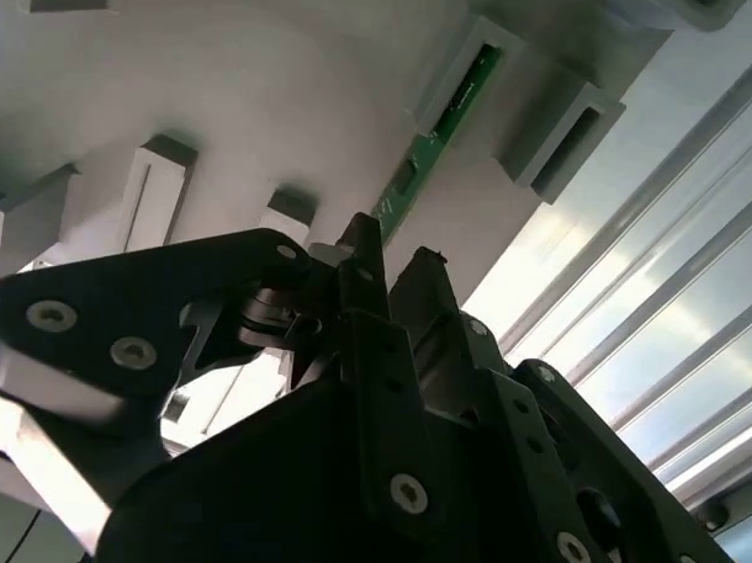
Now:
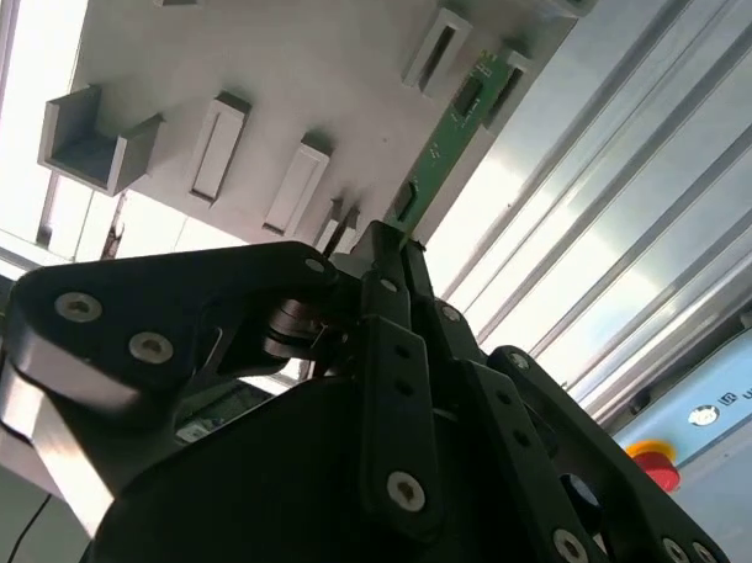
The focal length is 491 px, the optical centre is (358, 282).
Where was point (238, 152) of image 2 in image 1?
[183, 214]
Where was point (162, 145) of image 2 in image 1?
[77, 205]
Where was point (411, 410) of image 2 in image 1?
on the gripper
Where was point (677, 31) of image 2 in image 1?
out of view
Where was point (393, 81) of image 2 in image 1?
[400, 120]
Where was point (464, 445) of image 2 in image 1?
on the gripper
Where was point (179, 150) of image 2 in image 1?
[101, 212]
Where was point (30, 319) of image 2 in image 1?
on the gripper
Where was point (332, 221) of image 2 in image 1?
hidden
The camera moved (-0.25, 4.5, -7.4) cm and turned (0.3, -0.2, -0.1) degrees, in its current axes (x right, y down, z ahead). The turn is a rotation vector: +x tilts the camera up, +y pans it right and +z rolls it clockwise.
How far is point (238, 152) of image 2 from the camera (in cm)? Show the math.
Same point in image 1: (183, 214)
Lens distortion: small
With the camera's turn undone = (183, 214) rotated by (-0.3, 0.2, 0.1) degrees = (185, 216)
Parallax in y = 216 - 152 = 64 px
Pixels from centre = 216 - 282 = -66 px
Depth = (focal length * move down - pixels from centre * move ahead) / parallax = (491 * 4.5 - (-66) * (-7.4)) / 64 = (2209.5 - 488.4) / 64 = 1721.1 / 64 = 26.9 cm
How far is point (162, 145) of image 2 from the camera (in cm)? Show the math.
Same point in image 1: (77, 205)
Lens distortion: small
With the camera's turn undone = (77, 205) rotated by (-0.3, 0.2, 0.1) degrees = (80, 207)
Parallax in x = 80 - 162 = -82 px
Pixels from centre = 80 - 358 = -278 px
Depth = (focal length * move right - pixels from centre * move ahead) / parallax = (491 * (-0.25) - (-278) * (-7.4)) / (-82) = (-122.75 - 2057.2) / (-82) = -2179.95 / (-82) = 26.6 cm
